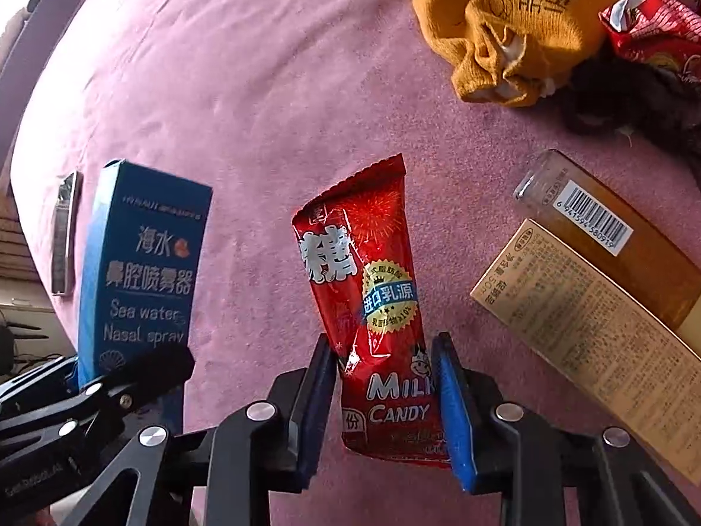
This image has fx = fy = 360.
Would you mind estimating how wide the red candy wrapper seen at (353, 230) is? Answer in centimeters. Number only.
3.2
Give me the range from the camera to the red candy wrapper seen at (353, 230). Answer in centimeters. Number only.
12.5
